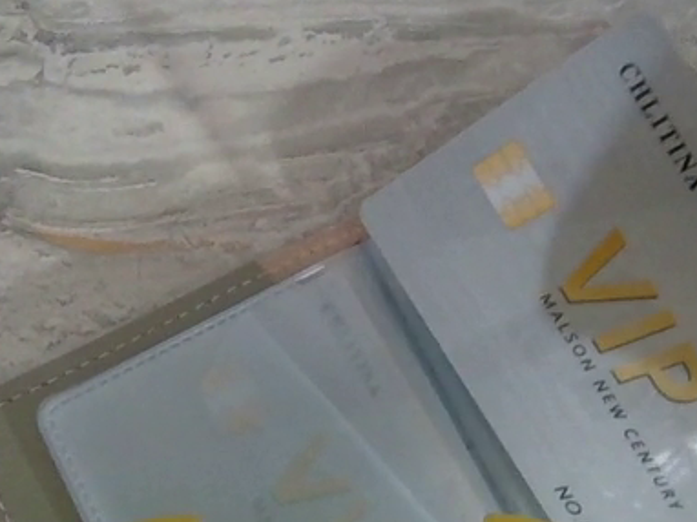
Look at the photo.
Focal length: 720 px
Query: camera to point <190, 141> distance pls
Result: 0.135m
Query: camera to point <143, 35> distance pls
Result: 0.137m
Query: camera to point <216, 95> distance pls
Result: 0.137m
